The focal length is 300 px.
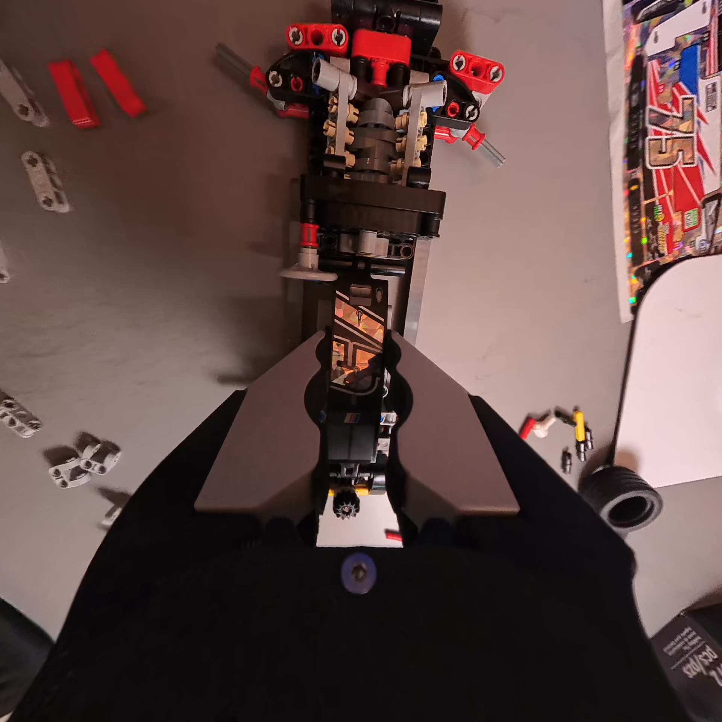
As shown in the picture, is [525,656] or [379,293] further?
[379,293]

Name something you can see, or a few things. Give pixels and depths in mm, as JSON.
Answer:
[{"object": "long black Lego car chassis", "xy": [371, 187], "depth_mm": 111}, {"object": "shiny sticker", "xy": [357, 332], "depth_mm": 128}]

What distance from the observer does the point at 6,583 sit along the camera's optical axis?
0.21m

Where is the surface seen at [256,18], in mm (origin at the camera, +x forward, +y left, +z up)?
(132, 46, 149)

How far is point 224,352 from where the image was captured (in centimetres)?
17.5

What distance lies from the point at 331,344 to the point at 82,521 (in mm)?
219

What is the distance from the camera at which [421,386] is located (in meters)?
0.10

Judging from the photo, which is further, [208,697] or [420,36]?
[420,36]

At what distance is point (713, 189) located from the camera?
0.17 meters

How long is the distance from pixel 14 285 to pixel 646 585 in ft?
1.67

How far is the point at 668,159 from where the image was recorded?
16.5 cm

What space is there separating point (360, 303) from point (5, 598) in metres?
0.32

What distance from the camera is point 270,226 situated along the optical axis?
15.8 cm

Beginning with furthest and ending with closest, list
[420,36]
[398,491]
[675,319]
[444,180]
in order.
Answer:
[675,319] → [444,180] → [420,36] → [398,491]

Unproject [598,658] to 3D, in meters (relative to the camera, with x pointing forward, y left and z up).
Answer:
(0.041, -0.032, -0.040)

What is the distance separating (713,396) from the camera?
0.692ft

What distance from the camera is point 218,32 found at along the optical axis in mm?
132

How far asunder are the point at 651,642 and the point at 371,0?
0.53m
